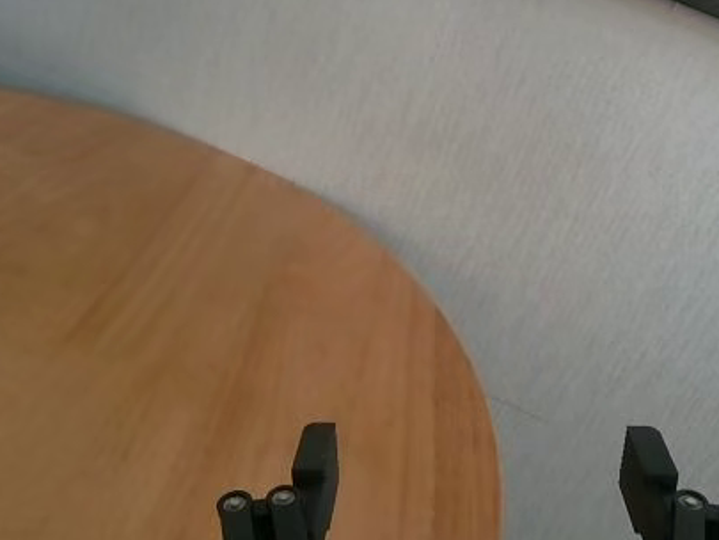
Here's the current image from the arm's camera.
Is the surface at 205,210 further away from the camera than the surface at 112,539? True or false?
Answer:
true
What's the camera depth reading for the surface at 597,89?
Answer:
19.0 in
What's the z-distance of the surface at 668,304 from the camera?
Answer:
20.7 in
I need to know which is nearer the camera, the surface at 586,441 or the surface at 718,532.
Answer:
the surface at 718,532
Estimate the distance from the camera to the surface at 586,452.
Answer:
23.8 in
